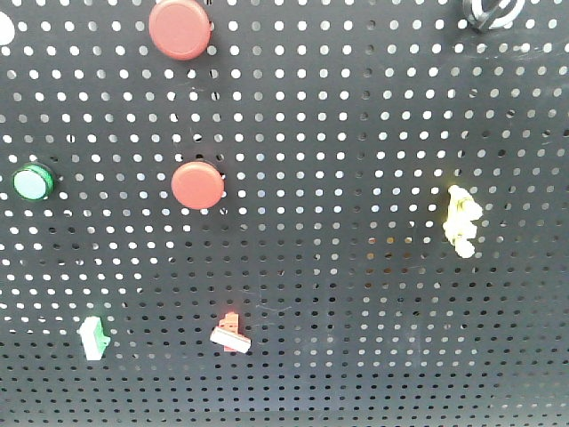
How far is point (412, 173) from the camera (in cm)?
35.1
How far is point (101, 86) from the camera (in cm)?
31.8
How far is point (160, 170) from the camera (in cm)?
34.4
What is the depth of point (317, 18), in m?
0.300
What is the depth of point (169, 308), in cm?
40.5
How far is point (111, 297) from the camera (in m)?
0.400
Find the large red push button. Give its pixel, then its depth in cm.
(181, 30), 28.0 cm
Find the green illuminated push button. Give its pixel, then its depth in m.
(33, 181), 0.333 m
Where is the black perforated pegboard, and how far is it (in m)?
(325, 213), 0.367 m
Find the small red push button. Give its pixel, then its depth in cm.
(196, 185), 32.6 cm
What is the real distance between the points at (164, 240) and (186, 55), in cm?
15.7
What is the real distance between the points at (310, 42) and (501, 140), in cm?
16.8
